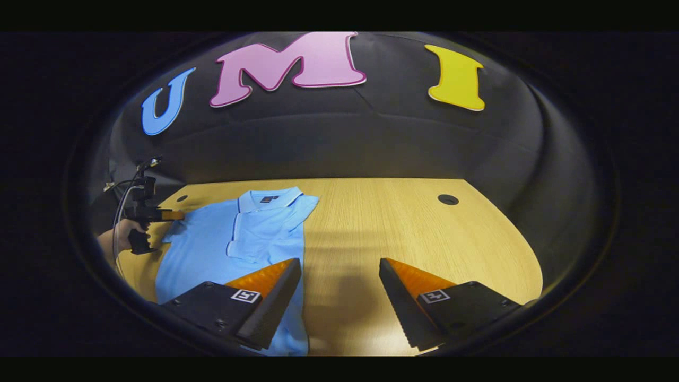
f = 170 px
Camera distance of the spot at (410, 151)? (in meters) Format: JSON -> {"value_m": 0.43}
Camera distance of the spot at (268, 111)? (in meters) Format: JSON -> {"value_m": 0.34}
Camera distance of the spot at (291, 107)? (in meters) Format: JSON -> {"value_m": 0.33}
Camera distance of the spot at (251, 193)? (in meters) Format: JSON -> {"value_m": 0.43}
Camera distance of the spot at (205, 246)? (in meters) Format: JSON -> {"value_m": 0.25}
